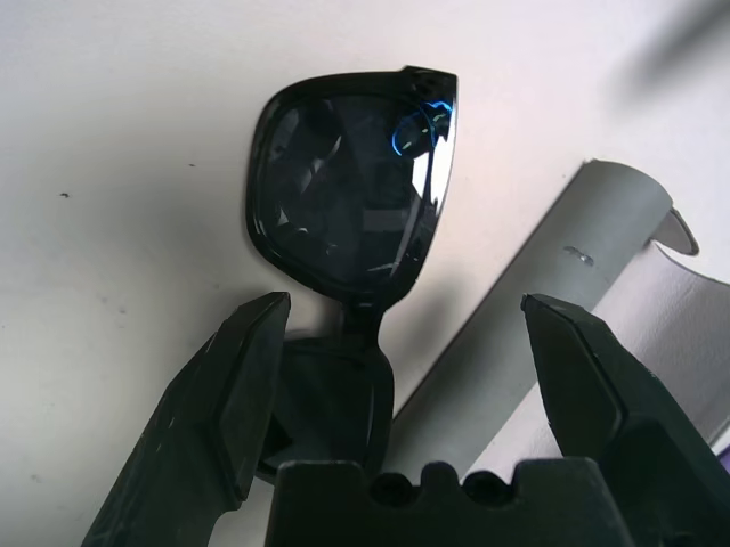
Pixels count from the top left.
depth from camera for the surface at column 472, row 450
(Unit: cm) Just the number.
15.9
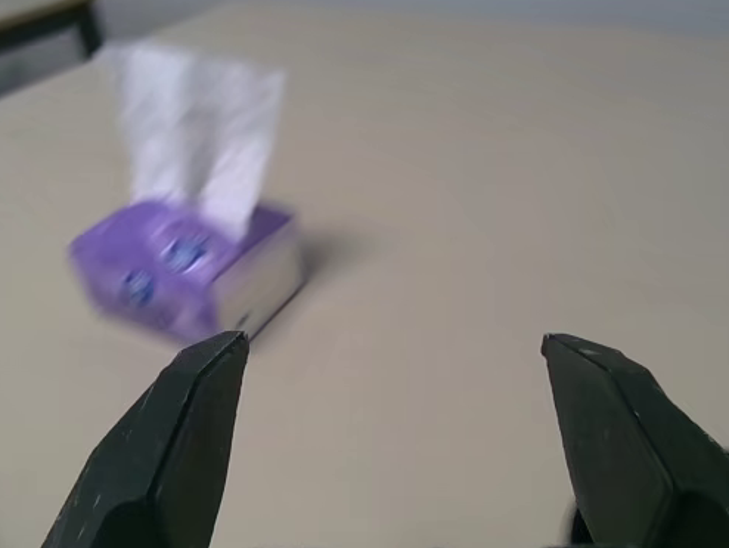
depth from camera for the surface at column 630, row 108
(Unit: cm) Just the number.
65.2
